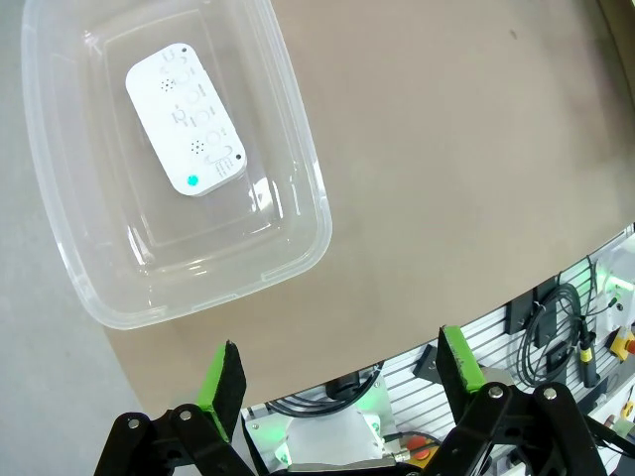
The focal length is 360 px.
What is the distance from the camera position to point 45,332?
2.035ft

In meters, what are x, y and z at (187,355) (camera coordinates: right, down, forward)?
(-0.140, 0.122, 0.359)

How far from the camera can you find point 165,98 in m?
0.276

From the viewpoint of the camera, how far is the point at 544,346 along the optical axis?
64.9 centimetres

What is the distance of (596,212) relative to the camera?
0.468 m

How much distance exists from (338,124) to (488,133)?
198mm

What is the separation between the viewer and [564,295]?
638 mm

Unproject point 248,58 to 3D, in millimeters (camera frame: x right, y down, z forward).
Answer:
(-70, -190, 333)

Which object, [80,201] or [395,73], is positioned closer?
[80,201]

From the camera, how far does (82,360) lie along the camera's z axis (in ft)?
2.186

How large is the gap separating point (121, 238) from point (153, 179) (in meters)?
0.068

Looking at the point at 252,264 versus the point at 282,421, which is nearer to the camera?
the point at 252,264

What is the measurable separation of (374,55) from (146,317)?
34.9 centimetres

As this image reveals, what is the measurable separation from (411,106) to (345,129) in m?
0.085

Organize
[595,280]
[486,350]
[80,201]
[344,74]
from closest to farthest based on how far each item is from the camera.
1. [80,201]
2. [344,74]
3. [486,350]
4. [595,280]

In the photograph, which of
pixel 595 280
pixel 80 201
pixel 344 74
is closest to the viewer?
pixel 80 201

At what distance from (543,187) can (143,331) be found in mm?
540

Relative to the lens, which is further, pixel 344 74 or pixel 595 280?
pixel 595 280

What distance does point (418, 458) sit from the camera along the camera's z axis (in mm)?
568

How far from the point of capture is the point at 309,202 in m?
0.278

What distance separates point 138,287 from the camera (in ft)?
1.086

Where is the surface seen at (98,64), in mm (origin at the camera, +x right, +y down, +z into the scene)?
(-230, -188, 298)

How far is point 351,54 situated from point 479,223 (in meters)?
0.253
